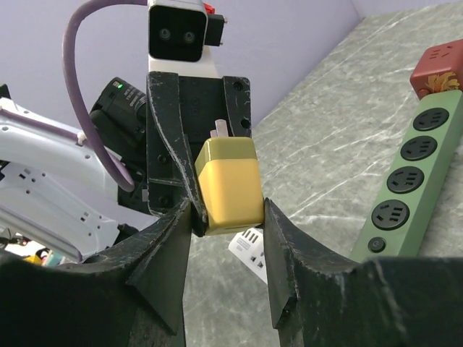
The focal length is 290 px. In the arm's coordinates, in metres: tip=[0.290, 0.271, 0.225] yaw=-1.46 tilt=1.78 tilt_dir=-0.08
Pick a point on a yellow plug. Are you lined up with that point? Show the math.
Yellow plug: at (227, 165)
Where the gripper would land if it went straight down: (226, 207)
Gap right in the picture ≈ 0.016 m
Gap up in the picture ≈ 0.002 m
Picture right, in the arm's axes = (cos(yaw), sin(yaw)) = (cos(-1.46), sin(-1.46)) = (0.111, -0.994)
Picture up, in the arm's axes = (-sin(yaw), cos(yaw)) = (0.994, 0.111)
Move = gap right × picture right + gap up × picture up = 0.016 × (0.111, -0.994) + 0.002 × (0.994, 0.111) = (0.004, -0.016) m
New position = tip + move = (0.290, 0.271) + (0.004, -0.016) = (0.294, 0.255) m
Distance to move = √(0.004² + (-0.016)²) = 0.016 m
Lined up (within 0.02 m)? 0.016 < 0.02, so yes
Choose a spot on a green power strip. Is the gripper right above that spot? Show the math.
Green power strip: at (398, 220)
Where the gripper would land if it went straight down: (226, 207)
Gap right in the picture ≈ 0.060 m
Gap up in the picture ≈ 0.090 m (measured in the arm's xy plane; from this camera angle, the point appears below the landing spot)
Picture right, in the arm's axes = (cos(yaw), sin(yaw)) = (cos(-1.46), sin(-1.46)) = (0.111, -0.994)
Picture up, in the arm's axes = (-sin(yaw), cos(yaw)) = (0.994, 0.111)
Move = gap right × picture right + gap up × picture up = 0.060 × (0.111, -0.994) + 0.090 × (0.994, 0.111) = (0.096, -0.050) m
New position = tip + move = (0.290, 0.271) + (0.096, -0.050) = (0.386, 0.221) m
Distance to move = √(0.096² + (-0.050)²) = 0.108 m
Lined up (within 0.02 m)? 0.108 ≥ 0.02, so no
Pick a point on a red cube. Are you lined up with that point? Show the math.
Red cube: at (438, 72)
Where the gripper would land if it went straight down: (226, 207)
Gap right in the picture ≈ 0.190 m
Gap up in the picture ≈ 0.231 m
Picture right, in the arm's axes = (cos(yaw), sin(yaw)) = (cos(-1.46), sin(-1.46)) = (0.111, -0.994)
Picture up, in the arm's axes = (-sin(yaw), cos(yaw)) = (0.994, 0.111)
Move = gap right × picture right + gap up × picture up = 0.190 × (0.111, -0.994) + 0.231 × (0.994, 0.111) = (0.251, -0.163) m
New position = tip + move = (0.290, 0.271) + (0.251, -0.163) = (0.541, 0.108) m
Distance to move = √(0.251² + (-0.163)²) = 0.299 m
Lined up (within 0.02 m)? 0.299 ≥ 0.02, so no
